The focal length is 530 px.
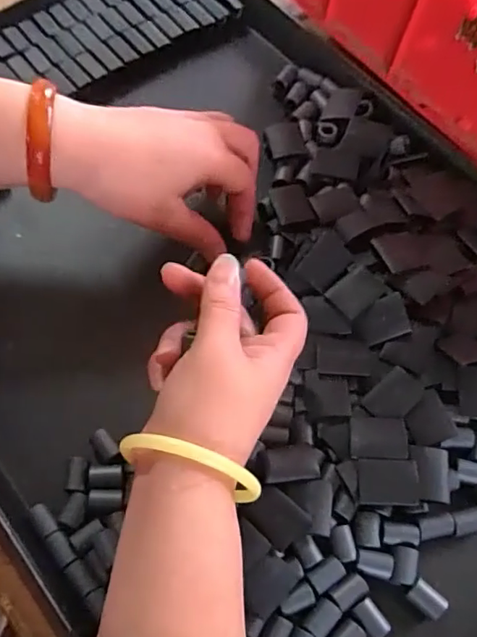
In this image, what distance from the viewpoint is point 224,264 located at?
282 mm

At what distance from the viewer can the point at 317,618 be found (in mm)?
265

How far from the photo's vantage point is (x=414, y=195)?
0.395m

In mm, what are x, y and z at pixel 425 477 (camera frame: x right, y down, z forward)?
(105, 92, 300)

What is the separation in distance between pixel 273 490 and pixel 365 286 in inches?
5.63

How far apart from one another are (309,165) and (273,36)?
0.503 feet

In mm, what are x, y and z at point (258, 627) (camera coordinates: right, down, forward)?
(11, 163, 256)

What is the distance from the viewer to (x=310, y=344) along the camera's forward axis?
34.5 centimetres

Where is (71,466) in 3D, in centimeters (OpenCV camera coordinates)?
(-9.9, 8.9, 29.7)

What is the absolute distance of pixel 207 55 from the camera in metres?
0.493

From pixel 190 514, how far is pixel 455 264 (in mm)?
242

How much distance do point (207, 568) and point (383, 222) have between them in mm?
259

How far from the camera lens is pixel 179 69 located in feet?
1.572

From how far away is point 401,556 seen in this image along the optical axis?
0.286m

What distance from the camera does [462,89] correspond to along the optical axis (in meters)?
0.425

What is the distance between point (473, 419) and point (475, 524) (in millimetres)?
62

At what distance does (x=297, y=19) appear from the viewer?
50.6 centimetres
